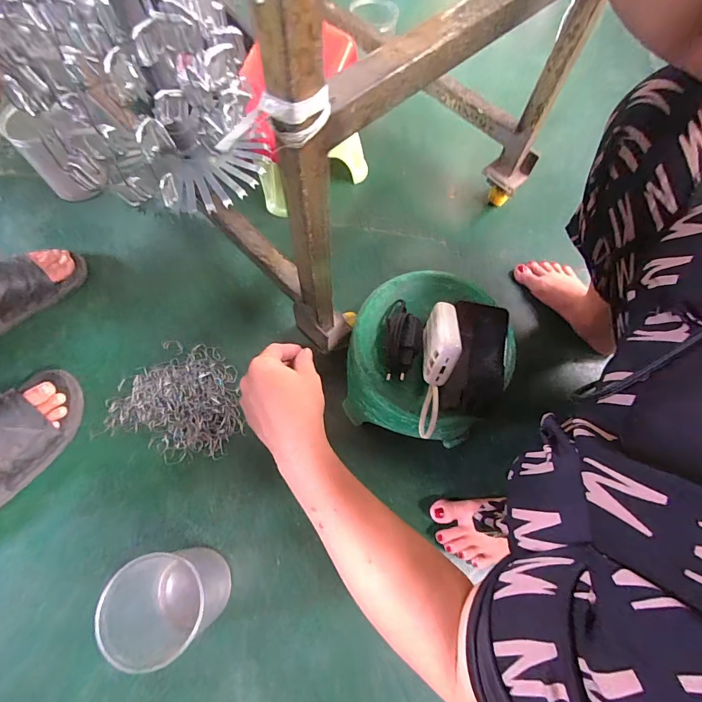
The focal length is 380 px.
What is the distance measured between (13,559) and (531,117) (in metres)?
1.011

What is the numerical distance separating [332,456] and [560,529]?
0.168 metres

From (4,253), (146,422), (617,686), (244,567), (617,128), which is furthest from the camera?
(4,253)

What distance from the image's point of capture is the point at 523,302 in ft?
2.330

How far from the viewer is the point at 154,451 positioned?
579 mm

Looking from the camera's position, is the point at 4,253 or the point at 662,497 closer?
the point at 662,497

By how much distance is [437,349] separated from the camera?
415 millimetres

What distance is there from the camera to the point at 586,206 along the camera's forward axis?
0.461 meters

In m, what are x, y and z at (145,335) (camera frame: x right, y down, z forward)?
(-0.365, -0.028, 0.687)

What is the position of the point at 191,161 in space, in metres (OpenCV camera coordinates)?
(-0.205, -0.244, 0.501)

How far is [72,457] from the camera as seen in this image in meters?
0.578

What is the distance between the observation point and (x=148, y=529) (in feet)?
1.774

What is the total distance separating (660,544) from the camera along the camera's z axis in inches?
5.70

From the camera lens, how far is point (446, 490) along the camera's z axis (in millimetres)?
568

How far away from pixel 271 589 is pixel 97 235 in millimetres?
693

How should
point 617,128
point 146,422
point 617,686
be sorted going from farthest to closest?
point 146,422, point 617,128, point 617,686

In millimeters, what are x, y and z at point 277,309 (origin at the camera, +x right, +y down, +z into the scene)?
(-136, -75, 709)

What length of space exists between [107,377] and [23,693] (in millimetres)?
412

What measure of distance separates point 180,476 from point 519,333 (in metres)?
0.614

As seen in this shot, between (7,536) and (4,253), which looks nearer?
(7,536)

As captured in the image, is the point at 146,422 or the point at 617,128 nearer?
the point at 617,128

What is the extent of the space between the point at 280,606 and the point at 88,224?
0.749 m

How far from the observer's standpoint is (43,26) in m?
0.288
